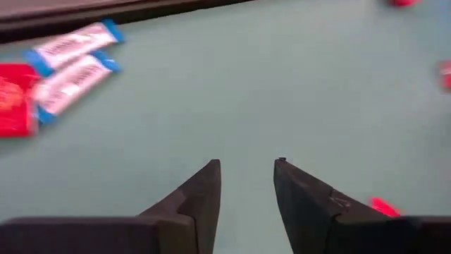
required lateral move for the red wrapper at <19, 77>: Left
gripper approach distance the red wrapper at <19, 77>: 5 in
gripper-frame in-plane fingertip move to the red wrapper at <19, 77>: 9 in left / 1 in up
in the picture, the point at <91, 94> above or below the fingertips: Above
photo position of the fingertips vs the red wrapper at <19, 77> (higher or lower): Lower
